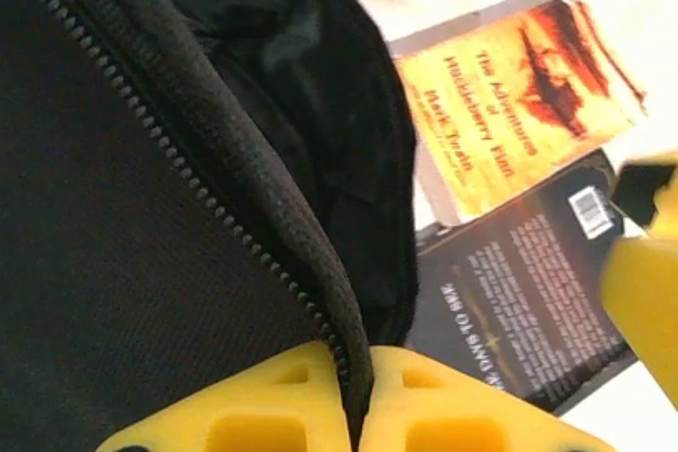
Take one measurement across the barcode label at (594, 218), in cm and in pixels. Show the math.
True size ≈ 3.1 cm
Edge pixels: (581, 192), (602, 234)
Apparent size = √((602 - 581)² + (234 - 192)²) = 47 px
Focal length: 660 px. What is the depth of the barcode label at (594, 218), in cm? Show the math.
Distance from the camera = focal length × true size / apparent size = 660 × 3.1 / 47 = 43.5 cm
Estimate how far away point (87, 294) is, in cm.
29.5
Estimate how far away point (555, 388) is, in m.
0.395
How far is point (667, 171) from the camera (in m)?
0.199
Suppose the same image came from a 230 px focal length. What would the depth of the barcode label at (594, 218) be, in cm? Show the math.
Distance from the camera = focal length × true size / apparent size = 230 × 3.1 / 47 = 15.2 cm
